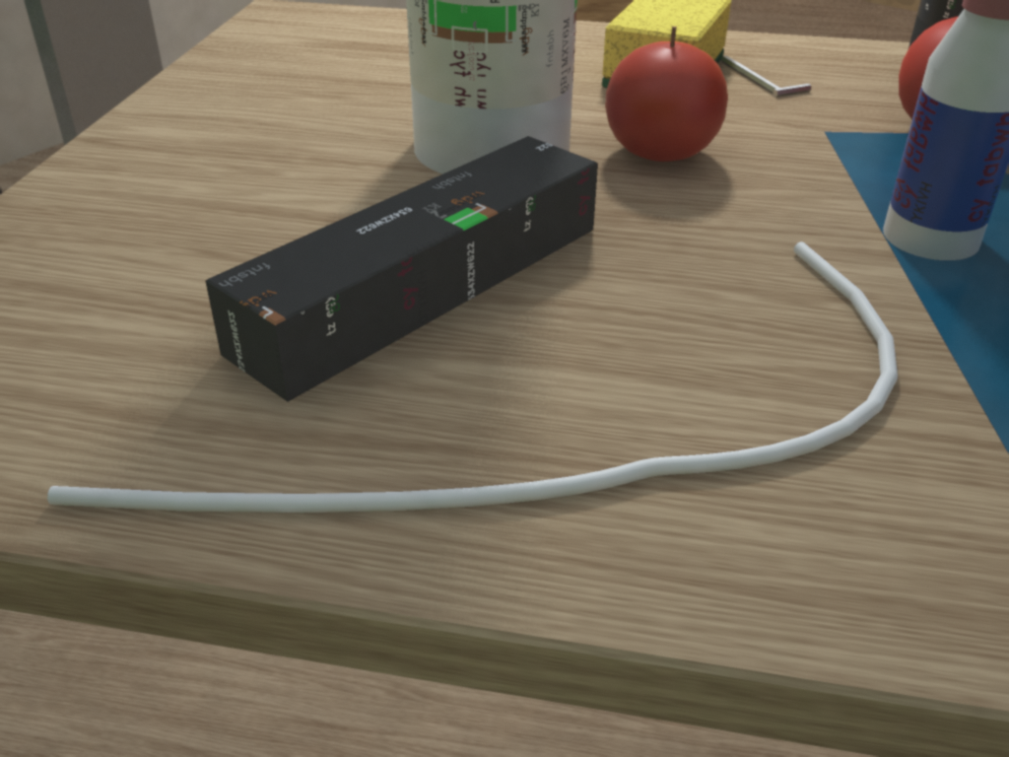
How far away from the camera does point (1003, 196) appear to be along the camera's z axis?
1.680ft

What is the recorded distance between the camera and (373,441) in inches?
14.02

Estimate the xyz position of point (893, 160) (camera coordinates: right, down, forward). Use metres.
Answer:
(0.215, -0.121, 0.546)

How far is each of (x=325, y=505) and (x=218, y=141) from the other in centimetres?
31.4

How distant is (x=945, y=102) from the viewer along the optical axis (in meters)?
0.423

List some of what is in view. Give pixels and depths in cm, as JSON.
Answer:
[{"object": "box", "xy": [398, 264], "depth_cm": 38.6}]

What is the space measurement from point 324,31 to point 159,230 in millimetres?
299

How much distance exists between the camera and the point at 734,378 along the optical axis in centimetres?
38.7

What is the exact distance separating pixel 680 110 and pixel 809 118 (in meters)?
0.131

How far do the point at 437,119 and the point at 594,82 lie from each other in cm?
16.6

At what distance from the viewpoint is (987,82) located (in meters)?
0.409

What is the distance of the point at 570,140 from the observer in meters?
0.548

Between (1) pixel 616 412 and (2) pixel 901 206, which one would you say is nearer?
(1) pixel 616 412

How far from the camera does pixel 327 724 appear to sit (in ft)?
4.108

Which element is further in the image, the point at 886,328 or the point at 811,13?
the point at 811,13

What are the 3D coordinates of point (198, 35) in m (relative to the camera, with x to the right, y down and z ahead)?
(-0.886, -0.991, 2.856)

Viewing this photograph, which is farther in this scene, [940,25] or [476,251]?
[940,25]

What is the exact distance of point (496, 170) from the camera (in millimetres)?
450
